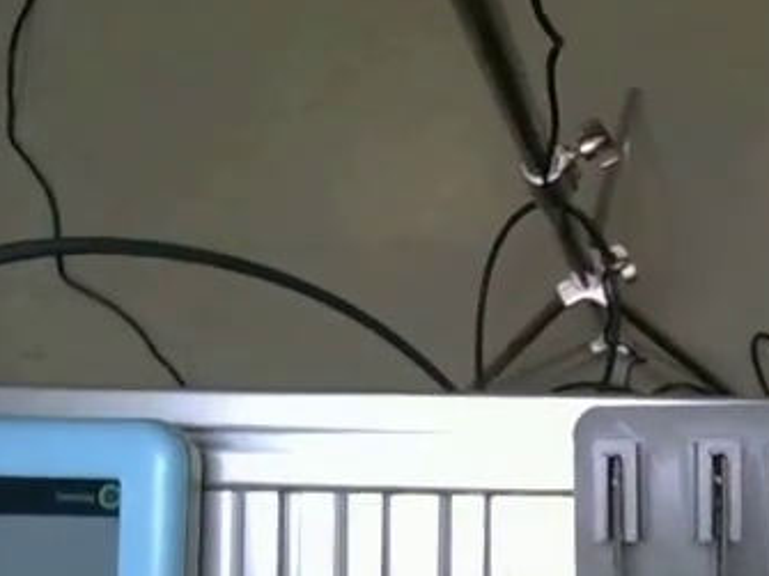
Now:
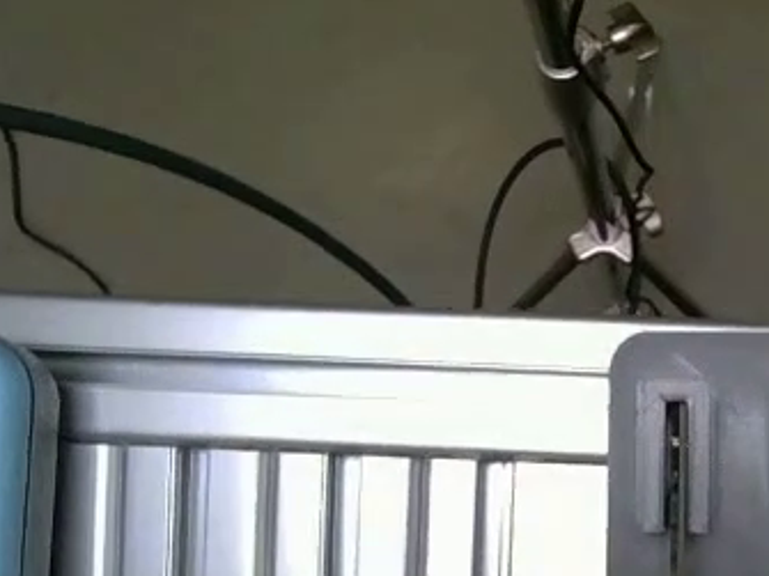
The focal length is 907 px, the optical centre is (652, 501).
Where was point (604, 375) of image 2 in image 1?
[570, 436]
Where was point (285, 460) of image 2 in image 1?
[352, 500]
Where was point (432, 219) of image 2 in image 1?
[435, 260]
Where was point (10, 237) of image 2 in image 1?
[52, 285]
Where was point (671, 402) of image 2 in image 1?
[610, 456]
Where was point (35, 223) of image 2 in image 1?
[77, 275]
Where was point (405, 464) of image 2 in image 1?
[435, 500]
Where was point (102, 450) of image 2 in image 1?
[226, 496]
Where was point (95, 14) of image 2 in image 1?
[126, 85]
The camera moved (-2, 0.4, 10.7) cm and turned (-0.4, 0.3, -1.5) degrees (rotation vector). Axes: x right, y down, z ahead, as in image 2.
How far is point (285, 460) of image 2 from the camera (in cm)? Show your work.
In image 1: (352, 500)
Lens distortion: small
Corrected for the turn = (352, 500) rotated by (0.4, -0.3, 1.5) degrees = (347, 486)
Parallax in x = 347 - 285 = 62 px
Pixels from centre = 347 - 652 = -305 px
Depth = (focal length · move right - pixels from centre · move ahead) / parallax = (907 · (-2) - (-305) · 10.7) / 62 = (-1814 - (-3263.5)) / 62 = 1449.5 / 62 = 23.4 cm
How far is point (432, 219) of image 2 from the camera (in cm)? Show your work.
In image 1: (435, 260)
Lens distortion: small
Corrected for the turn = (435, 260) rotated by (0.4, -0.3, 1.5) degrees = (436, 247)
Parallax in y = 247 - 219 = 28 px
Pixels from centre = 247 - 501 = -254 px
Depth = (focal length · move down - pixels from centre · move ahead) / parallax = (907 · 0.4 - (-254) · 10.7) / 28 = (362.8 - (-2717.8)) / 28 = 3080.6 / 28 = 110.0 cm
